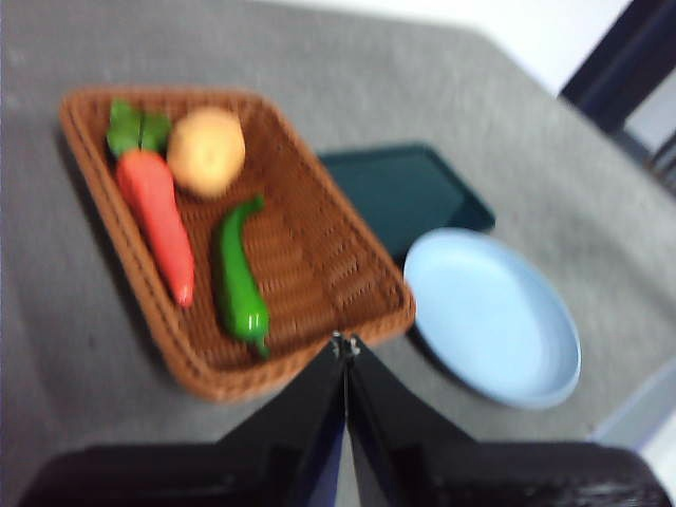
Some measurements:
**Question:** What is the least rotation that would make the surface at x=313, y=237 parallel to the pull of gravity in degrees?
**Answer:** 25

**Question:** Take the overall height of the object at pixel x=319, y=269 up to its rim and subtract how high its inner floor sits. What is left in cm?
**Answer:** 6

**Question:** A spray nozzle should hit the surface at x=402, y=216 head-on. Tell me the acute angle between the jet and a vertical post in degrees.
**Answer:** 2

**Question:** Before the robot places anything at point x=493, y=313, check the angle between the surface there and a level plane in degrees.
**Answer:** 0

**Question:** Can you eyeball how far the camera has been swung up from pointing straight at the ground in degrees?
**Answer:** 46

